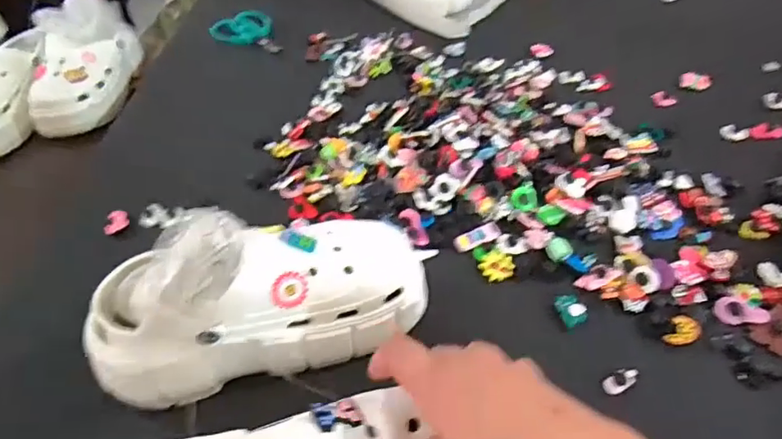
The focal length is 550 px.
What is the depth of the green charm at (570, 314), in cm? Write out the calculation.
Endpoints: (563, 295), (579, 325)
Physical size ~ 2.9 cm
Apparent size = sqrt((579 - 563)**2 + (325 - 295)**2) = 34 px
Distance = focal length * physical size / apparent size = 550 * 2.9 / 34 = 46.9 cm
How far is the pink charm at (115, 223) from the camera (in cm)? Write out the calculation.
Endpoints: (105, 225), (129, 224)
Physical size ~ 2.5 cm
Apparent size = sqrt((129 - 105)**2 + (225 - 224)**2) = 24 px
Distance = focal length * physical size / apparent size = 550 * 2.5 / 24 = 57.3 cm
